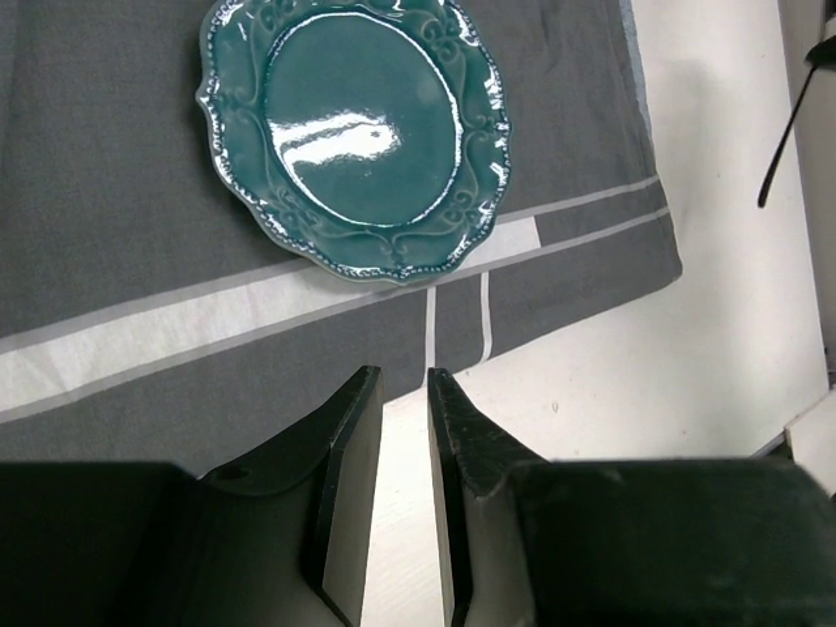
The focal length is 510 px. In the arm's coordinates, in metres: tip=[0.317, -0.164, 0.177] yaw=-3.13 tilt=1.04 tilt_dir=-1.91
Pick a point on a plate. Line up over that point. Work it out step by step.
Plate: at (358, 118)
Going straight down, the gripper lands at: (268, 362)
Gap right in the image ≈ 0.051 m
Gap up in the image ≈ 0.149 m
Image right, in the arm's axes = (cos(yaw), sin(yaw)) = (cos(-3.13), sin(-3.13)) = (-1.000, -0.012)
Image up, in the arm's axes = (-sin(yaw), cos(yaw)) = (0.012, -1.000)
Move = gap right * image right + gap up * image up = 0.051 * (-1.000, -0.012) + 0.149 * (0.012, -1.000) = (-0.049, -0.150) m
Goal = tip + move = (0.317, -0.164) + (-0.049, -0.150) = (0.268, -0.314) m
Distance to move = sqrt((-0.049)^2 + (-0.150)^2) = 0.158 m
Lined up before the move (within 0.02 m)? 0.158 >= 0.02, so no
